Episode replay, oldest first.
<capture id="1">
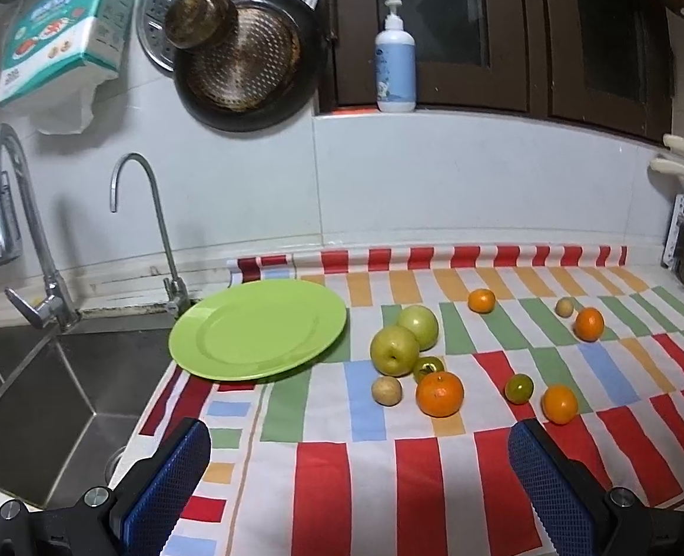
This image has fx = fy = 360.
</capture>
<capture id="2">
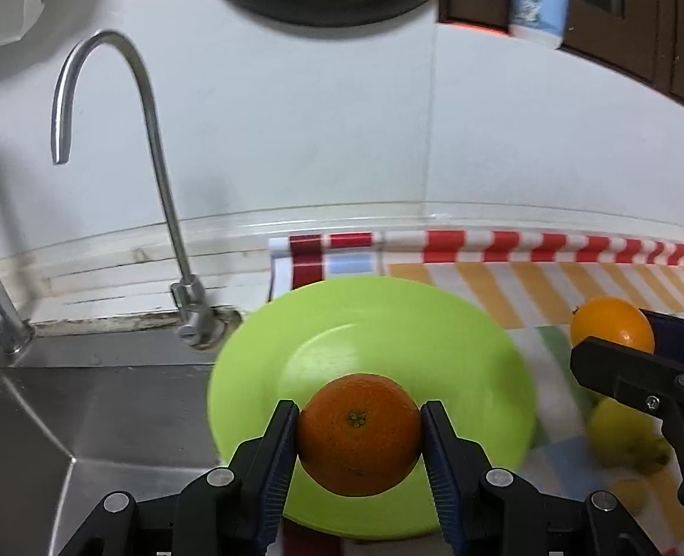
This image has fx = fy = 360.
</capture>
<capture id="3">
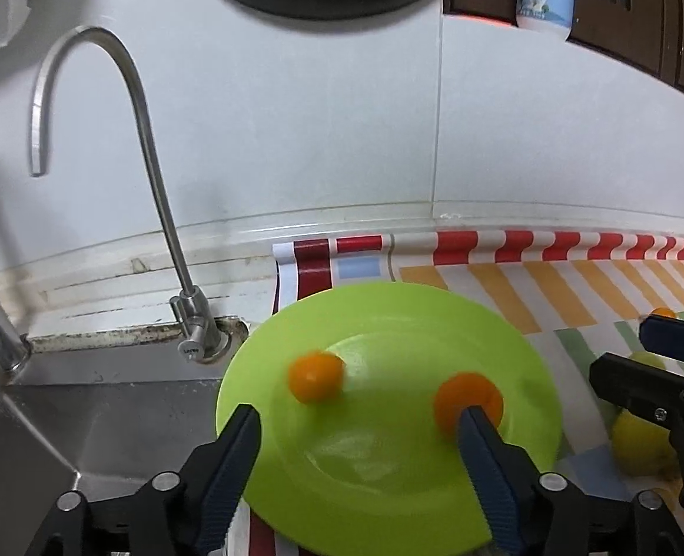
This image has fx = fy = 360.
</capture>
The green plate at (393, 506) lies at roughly 6.3 inches from the camera.
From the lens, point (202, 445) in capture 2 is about 8.8 inches away.
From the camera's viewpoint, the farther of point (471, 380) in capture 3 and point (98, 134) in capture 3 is point (98, 134) in capture 3.
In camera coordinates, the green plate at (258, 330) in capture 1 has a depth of 17.0 inches.
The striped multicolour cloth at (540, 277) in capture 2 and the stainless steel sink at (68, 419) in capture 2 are 19.4 inches apart.
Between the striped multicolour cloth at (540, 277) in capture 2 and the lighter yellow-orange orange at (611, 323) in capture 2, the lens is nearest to the lighter yellow-orange orange.
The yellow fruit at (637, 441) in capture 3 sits 5.6 inches from the camera.
